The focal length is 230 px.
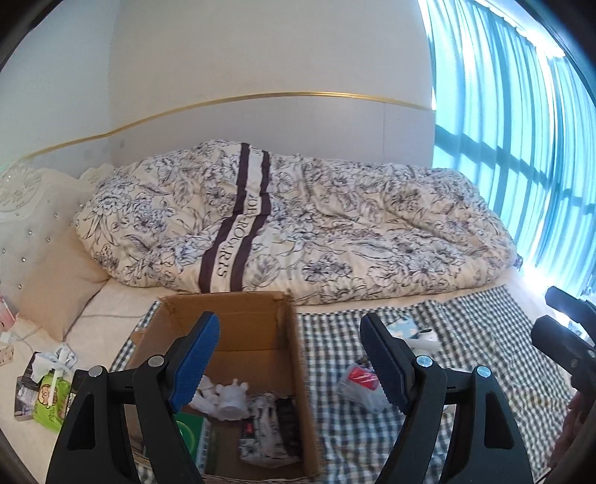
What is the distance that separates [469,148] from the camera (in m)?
1.049

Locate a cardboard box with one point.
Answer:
[294, 357]

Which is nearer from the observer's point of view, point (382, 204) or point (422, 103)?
point (382, 204)

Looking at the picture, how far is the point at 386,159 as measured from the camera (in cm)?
111.3

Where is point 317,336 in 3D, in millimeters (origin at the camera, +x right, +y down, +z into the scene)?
(59, 170, 460)

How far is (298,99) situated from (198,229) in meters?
0.845

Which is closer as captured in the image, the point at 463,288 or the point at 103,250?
the point at 463,288

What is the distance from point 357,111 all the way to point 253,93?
1.809ft

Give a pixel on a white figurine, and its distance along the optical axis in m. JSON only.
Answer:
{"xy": [233, 401], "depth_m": 0.286}

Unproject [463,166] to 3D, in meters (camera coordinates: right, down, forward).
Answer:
(1.170, -0.598, 1.119)

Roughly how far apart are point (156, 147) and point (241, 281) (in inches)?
45.09

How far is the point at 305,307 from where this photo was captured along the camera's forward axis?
535mm

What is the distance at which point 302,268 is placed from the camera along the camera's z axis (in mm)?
555

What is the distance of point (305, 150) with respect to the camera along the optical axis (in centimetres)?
111.9

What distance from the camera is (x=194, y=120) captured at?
104.4cm

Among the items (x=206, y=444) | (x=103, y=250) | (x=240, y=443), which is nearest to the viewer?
(x=206, y=444)

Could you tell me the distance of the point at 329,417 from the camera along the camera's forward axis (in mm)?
289

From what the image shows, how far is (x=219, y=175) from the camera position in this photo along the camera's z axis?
735 millimetres

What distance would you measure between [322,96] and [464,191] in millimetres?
821
